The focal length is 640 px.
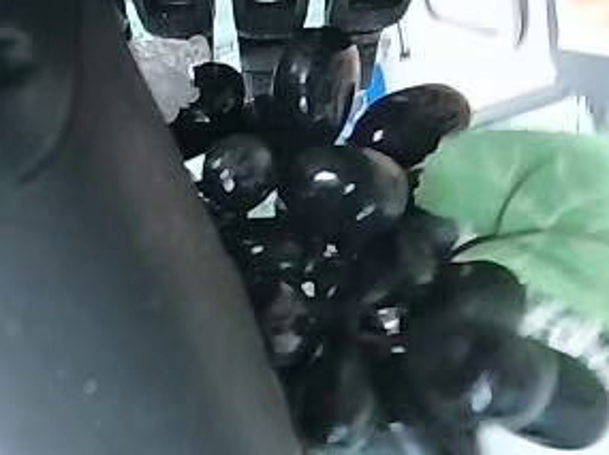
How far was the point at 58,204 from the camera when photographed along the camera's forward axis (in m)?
0.06

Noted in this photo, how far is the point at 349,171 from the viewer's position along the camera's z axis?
0.12 m

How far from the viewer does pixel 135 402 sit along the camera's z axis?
7.5 cm

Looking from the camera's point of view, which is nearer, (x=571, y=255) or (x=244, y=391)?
(x=244, y=391)

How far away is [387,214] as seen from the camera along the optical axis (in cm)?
12.0

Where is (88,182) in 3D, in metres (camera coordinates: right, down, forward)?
(-0.022, -0.005, 0.062)

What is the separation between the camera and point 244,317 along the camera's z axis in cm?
9.0

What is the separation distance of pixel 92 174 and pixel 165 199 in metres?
0.01

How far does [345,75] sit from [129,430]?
0.253ft

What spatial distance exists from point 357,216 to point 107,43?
0.07 m

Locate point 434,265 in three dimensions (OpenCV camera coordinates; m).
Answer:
(0.022, 0.007, 0.123)

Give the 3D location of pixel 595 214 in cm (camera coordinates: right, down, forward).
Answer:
(5.5, -0.3, 13.8)

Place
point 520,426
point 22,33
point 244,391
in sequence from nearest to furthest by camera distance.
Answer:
1. point 22,33
2. point 244,391
3. point 520,426

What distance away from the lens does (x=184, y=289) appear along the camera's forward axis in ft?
0.25

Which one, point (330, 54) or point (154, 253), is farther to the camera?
point (330, 54)

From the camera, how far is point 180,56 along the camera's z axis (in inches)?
5.43

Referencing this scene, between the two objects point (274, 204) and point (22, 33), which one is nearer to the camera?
point (22, 33)

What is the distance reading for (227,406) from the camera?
0.09m

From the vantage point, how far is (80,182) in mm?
61

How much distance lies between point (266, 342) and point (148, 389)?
0.135 feet

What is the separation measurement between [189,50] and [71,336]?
0.294ft

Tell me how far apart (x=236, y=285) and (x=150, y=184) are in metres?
0.02

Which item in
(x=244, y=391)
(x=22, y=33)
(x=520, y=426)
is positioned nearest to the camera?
(x=22, y=33)
